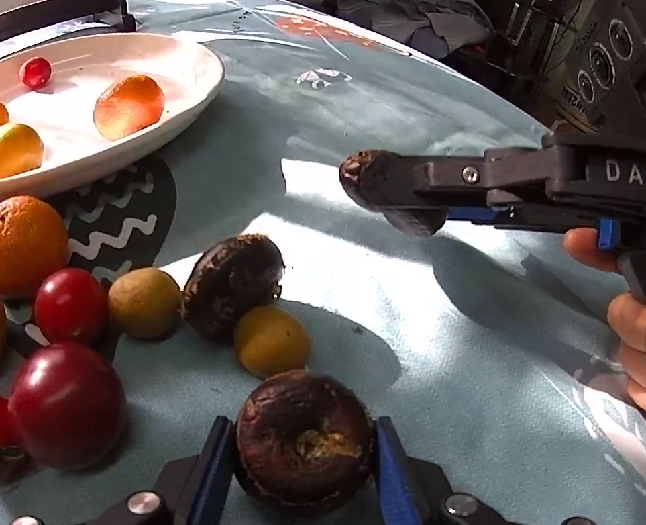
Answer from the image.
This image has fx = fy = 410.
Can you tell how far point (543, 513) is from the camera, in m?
0.116
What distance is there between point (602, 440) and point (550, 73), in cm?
142.0
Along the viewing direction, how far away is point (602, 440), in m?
0.135
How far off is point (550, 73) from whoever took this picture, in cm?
115.4
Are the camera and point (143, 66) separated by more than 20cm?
yes
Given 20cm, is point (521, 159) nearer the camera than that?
yes
